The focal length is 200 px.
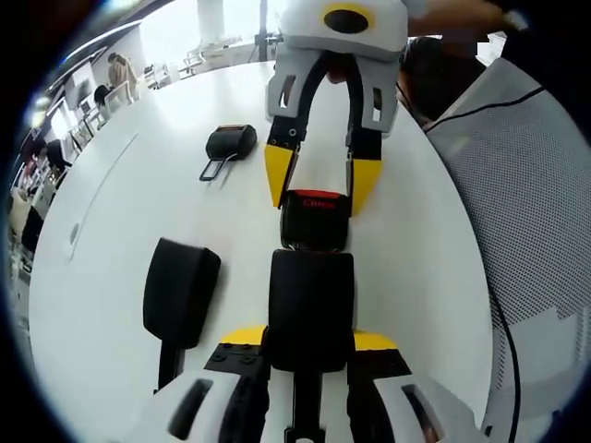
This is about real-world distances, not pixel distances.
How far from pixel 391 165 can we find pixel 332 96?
19.6 cm

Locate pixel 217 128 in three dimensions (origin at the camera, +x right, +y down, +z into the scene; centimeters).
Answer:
(-10.0, -12.4, 18.5)

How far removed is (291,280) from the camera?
10.2 centimetres

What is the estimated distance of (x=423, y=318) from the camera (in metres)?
0.12

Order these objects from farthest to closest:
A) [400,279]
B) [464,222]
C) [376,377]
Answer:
[464,222], [400,279], [376,377]

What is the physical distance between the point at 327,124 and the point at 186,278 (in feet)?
0.79

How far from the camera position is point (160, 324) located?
0.10 m

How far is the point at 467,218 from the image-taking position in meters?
0.17

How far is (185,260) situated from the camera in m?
0.11

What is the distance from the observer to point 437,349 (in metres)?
0.11

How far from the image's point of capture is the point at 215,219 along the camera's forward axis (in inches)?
6.25

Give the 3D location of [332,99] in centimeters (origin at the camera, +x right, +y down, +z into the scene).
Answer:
(5.0, -23.6, 27.5)

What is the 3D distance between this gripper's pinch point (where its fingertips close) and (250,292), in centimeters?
4.8

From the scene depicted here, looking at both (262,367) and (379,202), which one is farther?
(379,202)

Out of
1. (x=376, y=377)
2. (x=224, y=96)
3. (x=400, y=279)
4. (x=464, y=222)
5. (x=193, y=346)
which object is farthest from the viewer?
(x=224, y=96)

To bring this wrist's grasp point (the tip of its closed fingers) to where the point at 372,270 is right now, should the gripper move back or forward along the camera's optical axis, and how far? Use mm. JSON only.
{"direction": "forward", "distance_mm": 25}

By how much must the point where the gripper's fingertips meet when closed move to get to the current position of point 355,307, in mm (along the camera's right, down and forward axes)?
(33, -8, 12)

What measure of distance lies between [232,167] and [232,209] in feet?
0.18

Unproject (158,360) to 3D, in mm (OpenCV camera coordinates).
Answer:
(-118, 100, 100)

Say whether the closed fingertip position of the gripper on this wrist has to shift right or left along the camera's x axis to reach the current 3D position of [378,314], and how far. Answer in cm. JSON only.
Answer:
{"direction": "right", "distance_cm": 5.0}

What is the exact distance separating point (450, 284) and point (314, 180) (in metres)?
0.16

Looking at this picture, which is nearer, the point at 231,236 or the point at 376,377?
the point at 376,377

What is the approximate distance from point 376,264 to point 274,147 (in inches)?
4.52

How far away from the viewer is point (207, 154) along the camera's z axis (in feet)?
0.61

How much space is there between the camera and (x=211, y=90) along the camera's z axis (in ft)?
1.04

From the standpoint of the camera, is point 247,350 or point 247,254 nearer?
point 247,350

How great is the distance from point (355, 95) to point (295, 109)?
4.8 cm
